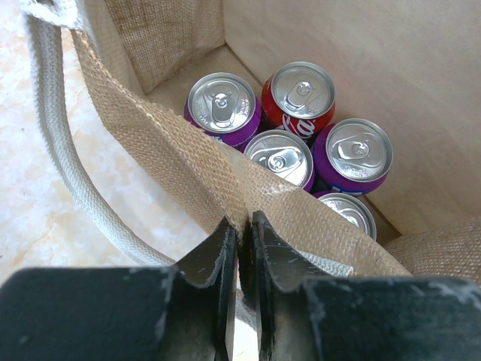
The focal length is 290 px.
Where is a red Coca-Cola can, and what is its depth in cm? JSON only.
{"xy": [297, 94], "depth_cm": 23.9}
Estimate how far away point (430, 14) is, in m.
0.183
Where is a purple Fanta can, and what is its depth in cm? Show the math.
Pixel: (351, 150)
Opposite edges: (316, 169), (391, 144)
Apparent size = sqrt((391 - 316)^2 + (169 - 144)^2) = 79 px
True size: about 6.3 cm
Depth = focal length * true size / apparent size = 290 * 6.3 / 79 = 23.1 cm
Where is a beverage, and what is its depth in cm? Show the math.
Pixel: (279, 150)
Opposite edges: (255, 136), (312, 171)
Apparent size = sqrt((312 - 255)^2 + (171 - 136)^2) = 67 px
True size: about 5.1 cm
Depth = focal length * true size / apparent size = 290 * 5.1 / 67 = 22.1 cm
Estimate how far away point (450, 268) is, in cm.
20.3
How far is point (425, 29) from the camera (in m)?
0.189
